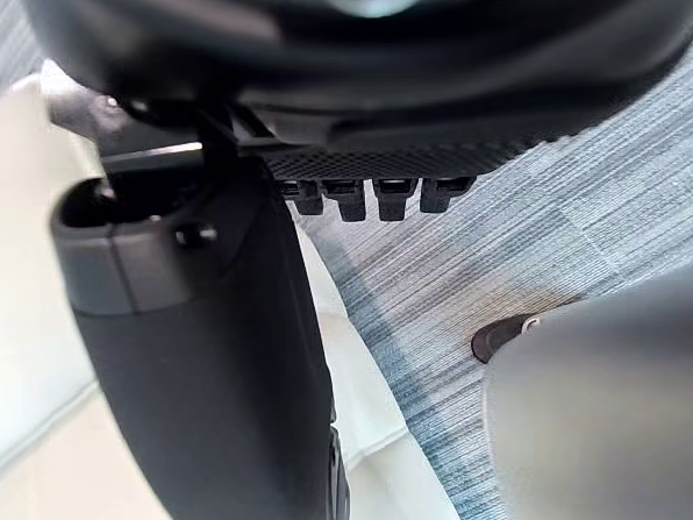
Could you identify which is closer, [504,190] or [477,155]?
[477,155]

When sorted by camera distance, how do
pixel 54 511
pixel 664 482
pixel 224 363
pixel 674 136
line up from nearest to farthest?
pixel 224 363 → pixel 664 482 → pixel 54 511 → pixel 674 136

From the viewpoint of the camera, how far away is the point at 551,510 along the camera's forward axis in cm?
12.6

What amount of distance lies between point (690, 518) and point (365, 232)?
0.61m

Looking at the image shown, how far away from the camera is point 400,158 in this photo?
0.07 m

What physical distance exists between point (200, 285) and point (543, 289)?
23.22 inches

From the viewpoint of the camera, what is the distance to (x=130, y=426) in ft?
0.16

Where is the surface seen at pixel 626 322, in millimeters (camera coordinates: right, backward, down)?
(111, -135, 25)

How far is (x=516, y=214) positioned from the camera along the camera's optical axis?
0.57 m

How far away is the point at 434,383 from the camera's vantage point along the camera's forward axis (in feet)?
1.91

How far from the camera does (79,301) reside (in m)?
0.04

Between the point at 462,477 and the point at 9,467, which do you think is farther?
the point at 462,477

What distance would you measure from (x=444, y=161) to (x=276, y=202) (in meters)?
0.04

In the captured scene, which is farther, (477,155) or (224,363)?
(477,155)

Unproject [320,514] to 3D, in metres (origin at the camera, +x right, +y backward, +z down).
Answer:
(-0.005, -0.067, 0.050)

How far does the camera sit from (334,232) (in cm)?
71.5

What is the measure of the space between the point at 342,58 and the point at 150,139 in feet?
0.10

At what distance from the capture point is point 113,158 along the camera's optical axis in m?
0.05

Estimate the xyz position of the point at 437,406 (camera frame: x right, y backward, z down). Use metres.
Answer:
(0.152, -0.574, 0.244)

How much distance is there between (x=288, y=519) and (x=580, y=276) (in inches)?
22.96

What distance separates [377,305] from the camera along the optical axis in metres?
0.65

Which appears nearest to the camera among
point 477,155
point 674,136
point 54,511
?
point 477,155

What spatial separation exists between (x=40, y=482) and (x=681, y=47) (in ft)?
1.74
